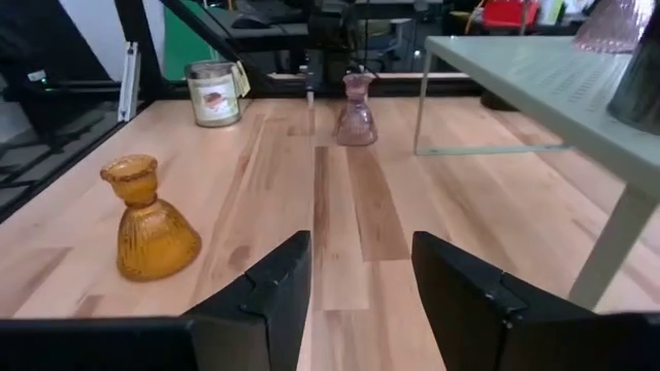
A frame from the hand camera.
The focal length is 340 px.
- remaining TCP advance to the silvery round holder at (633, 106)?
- 0.071 metres.
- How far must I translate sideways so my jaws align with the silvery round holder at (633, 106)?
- Right 0.136 metres.
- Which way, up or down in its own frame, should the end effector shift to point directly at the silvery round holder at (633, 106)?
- Up.
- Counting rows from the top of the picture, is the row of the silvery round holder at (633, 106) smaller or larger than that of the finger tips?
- Smaller.
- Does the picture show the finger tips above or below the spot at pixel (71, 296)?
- Above.
